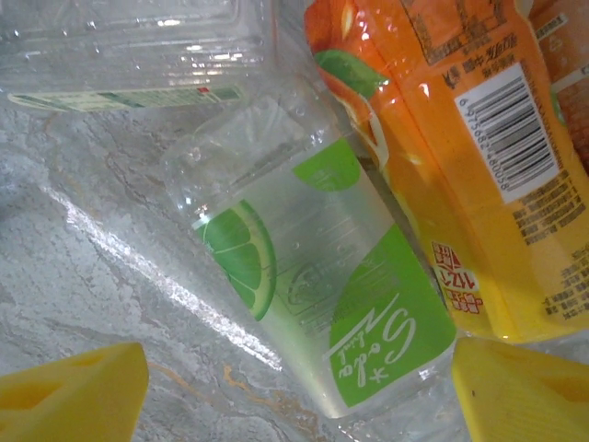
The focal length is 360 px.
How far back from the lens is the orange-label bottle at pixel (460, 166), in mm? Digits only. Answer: 101
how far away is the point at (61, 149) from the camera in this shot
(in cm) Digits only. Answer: 15.4
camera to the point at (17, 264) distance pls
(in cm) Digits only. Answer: 16.0
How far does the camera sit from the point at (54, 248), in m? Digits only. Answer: 0.160
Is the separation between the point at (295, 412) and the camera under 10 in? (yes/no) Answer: Yes
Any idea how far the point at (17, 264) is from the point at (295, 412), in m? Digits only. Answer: 0.146
